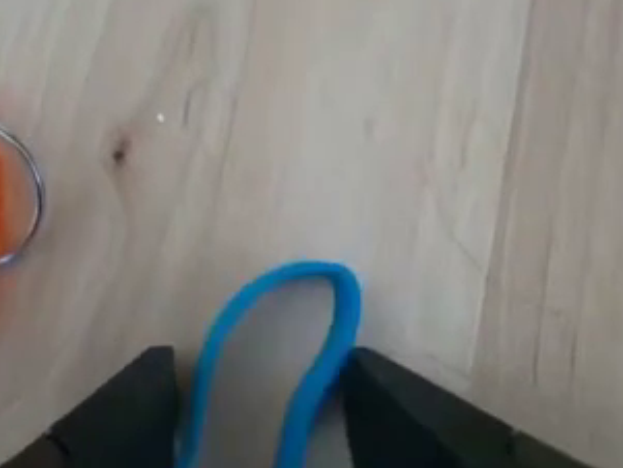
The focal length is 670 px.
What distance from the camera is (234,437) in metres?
0.09

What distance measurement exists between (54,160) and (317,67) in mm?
41

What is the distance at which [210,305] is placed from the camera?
94mm

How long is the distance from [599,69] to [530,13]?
0.043 ft

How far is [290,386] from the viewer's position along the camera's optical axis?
9.5 centimetres

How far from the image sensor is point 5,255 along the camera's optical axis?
0.09 meters

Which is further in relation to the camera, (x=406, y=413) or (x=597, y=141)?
(x=597, y=141)

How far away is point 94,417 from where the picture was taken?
0.243ft

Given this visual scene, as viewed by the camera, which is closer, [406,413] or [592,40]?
[406,413]

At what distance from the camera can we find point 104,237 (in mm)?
93

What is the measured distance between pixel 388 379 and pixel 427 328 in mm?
11

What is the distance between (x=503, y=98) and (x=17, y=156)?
0.235 ft

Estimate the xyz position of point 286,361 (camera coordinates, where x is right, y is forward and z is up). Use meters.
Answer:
(-0.004, 0.095, -0.018)

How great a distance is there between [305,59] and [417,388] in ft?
0.16

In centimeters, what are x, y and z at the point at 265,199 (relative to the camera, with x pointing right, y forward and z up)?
(-0.7, 9.7, 0.5)

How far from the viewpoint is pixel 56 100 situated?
3.68 inches

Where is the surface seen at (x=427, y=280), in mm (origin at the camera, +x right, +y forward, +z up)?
(16, 100, -7)

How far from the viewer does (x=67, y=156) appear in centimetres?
9.3

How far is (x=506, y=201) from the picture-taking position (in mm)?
103
